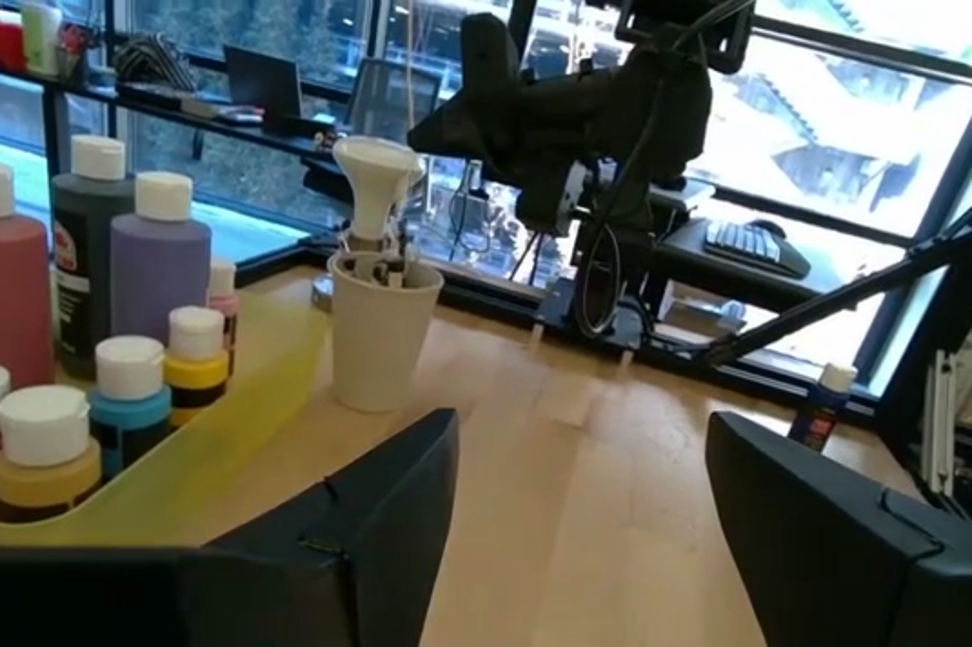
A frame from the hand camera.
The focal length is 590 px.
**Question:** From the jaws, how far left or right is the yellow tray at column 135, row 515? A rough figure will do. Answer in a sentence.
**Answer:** The off-center distance of the yellow tray at column 135, row 515 from the gripper centerline is 7 in left.

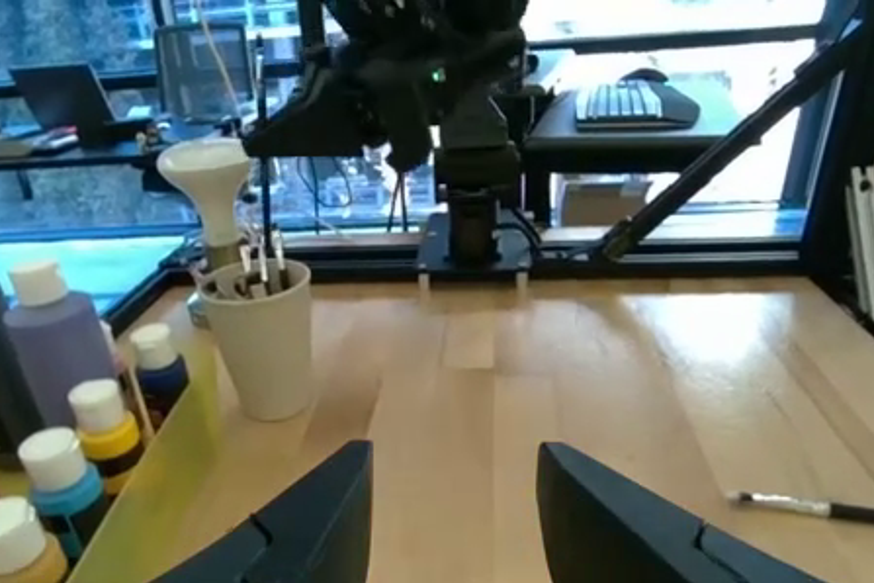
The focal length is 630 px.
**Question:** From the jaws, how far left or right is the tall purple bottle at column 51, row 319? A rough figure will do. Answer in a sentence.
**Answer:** The off-center distance of the tall purple bottle at column 51, row 319 from the gripper centerline is 8 in left.

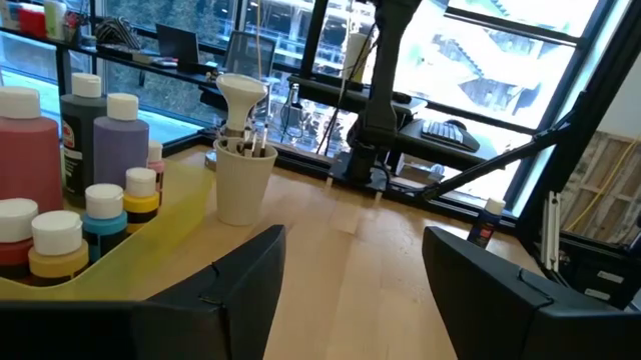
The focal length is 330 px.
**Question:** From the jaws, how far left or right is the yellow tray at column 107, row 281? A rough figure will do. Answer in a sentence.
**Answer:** The off-center distance of the yellow tray at column 107, row 281 from the gripper centerline is 7 in left.

